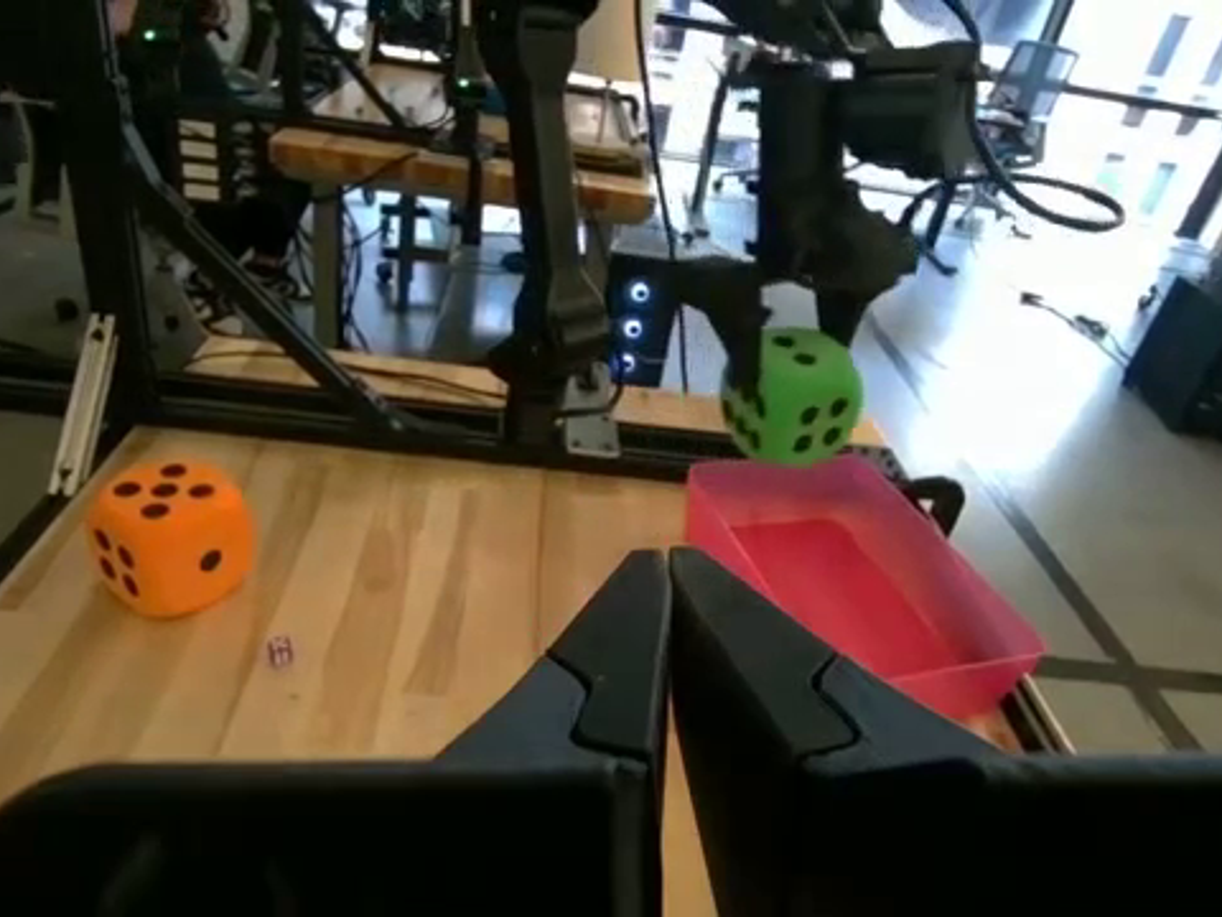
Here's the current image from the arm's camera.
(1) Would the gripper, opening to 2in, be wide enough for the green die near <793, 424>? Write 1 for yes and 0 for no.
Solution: 0
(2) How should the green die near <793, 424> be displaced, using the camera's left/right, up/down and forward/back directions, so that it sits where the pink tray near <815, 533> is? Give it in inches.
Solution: right 2.6in, then down 3.8in, then forward 7.8in
